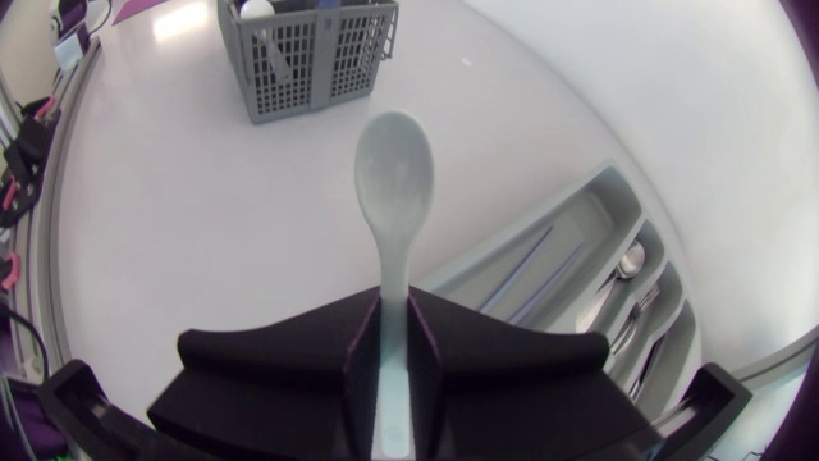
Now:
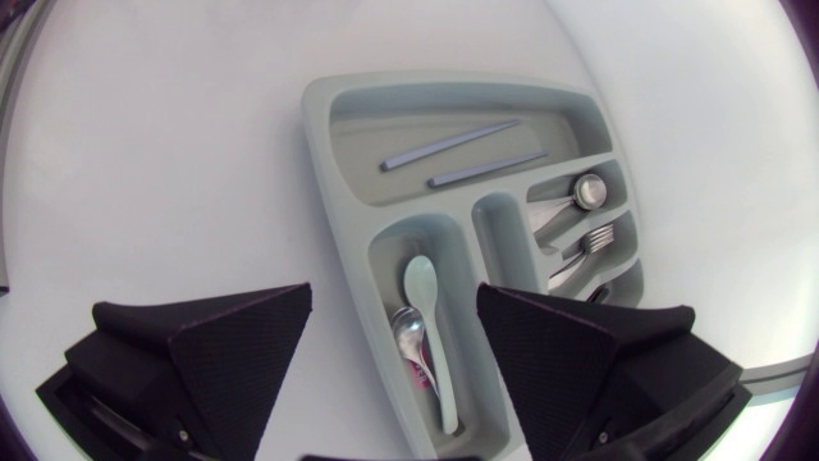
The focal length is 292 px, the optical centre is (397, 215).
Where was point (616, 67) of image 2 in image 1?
[619, 98]
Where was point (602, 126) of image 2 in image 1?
[627, 191]
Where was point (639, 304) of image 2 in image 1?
[693, 337]
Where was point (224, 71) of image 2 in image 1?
[281, 287]
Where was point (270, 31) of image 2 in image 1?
[307, 228]
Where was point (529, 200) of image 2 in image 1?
[582, 304]
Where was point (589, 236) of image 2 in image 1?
[637, 305]
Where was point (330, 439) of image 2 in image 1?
out of view
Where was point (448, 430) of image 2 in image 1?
out of view
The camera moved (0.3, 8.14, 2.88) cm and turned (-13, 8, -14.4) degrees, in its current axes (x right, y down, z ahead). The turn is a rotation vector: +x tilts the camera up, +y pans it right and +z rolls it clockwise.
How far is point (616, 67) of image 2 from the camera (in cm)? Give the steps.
Match in image 1: (619, 98)
Lens distortion: too large to triangulate
Estimated depth ≈ 42.4 cm
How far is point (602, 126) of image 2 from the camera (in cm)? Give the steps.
Match in image 1: (627, 191)
Lens distortion: too large to triangulate
Estimated depth ≈ 29.0 cm
